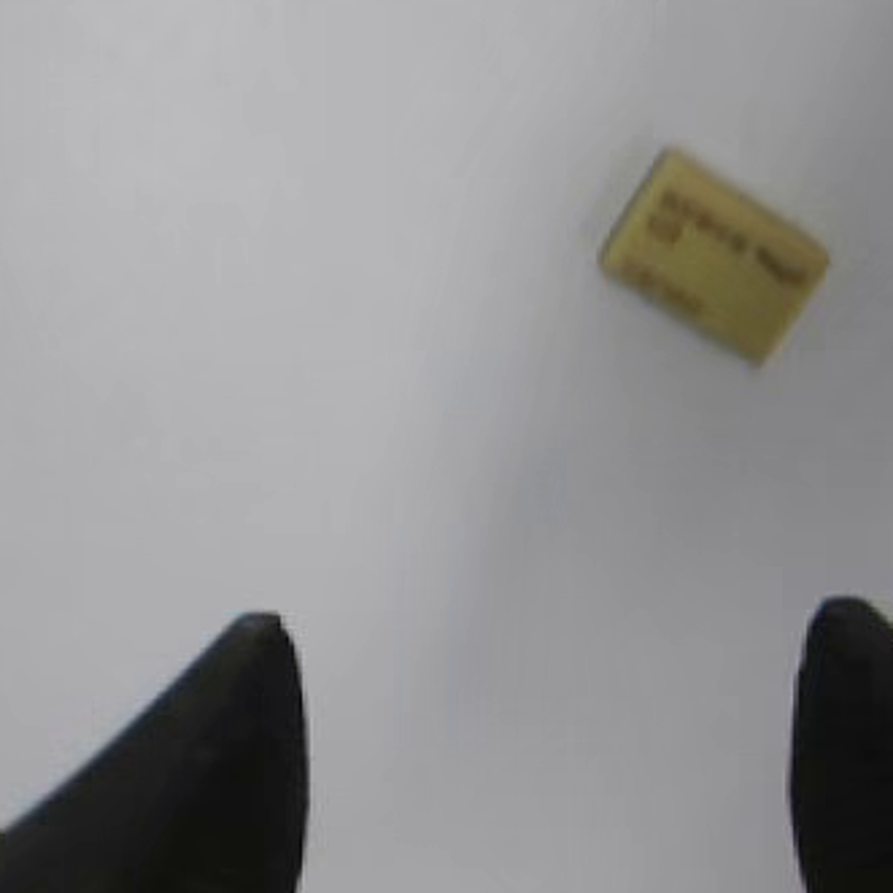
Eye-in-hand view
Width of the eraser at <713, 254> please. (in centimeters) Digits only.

2.2

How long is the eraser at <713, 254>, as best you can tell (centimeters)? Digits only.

3.3

